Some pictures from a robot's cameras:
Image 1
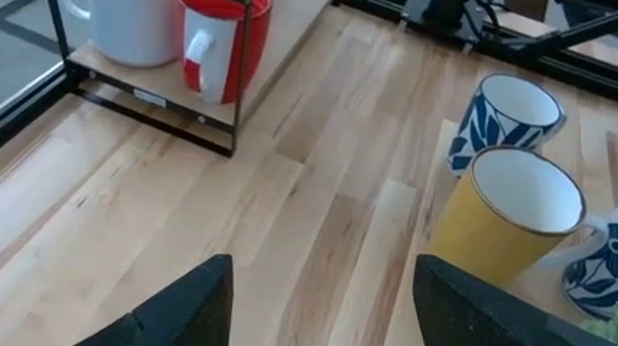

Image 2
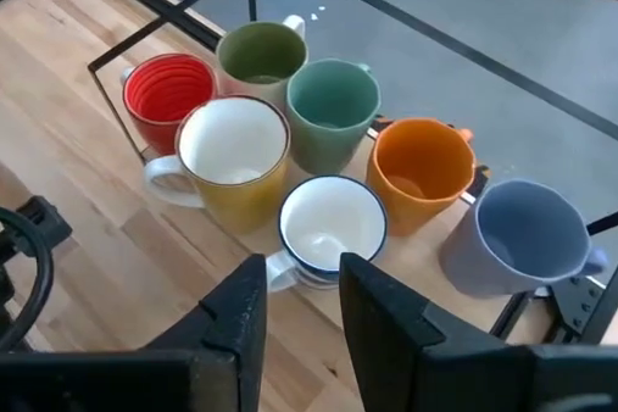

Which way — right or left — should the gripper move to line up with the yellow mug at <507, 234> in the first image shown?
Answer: right
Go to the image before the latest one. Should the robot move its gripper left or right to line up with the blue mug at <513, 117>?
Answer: right
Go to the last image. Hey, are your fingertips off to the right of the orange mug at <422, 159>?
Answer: no
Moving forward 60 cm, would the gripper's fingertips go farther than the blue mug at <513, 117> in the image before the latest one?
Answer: yes
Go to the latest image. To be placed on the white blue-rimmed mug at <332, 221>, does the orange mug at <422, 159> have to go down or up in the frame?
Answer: down
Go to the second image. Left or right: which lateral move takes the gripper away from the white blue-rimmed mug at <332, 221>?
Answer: left
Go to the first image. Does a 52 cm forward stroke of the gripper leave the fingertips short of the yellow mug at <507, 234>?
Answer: no
